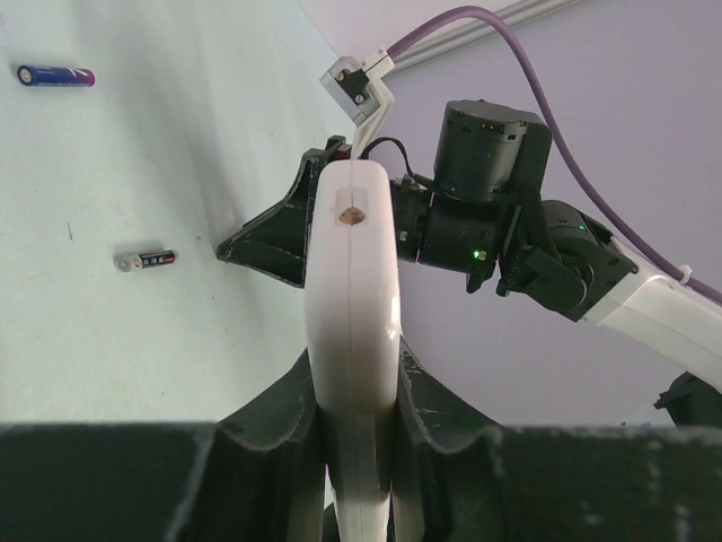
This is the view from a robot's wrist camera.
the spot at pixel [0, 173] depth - 0.214 m
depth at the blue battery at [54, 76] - 0.246 m
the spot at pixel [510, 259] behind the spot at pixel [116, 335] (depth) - 0.055 m
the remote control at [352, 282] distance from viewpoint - 0.080 m
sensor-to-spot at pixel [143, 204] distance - 0.295 m
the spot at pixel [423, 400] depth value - 0.093 m
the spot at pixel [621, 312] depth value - 0.325 m
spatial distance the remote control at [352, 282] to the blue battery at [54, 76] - 0.265 m
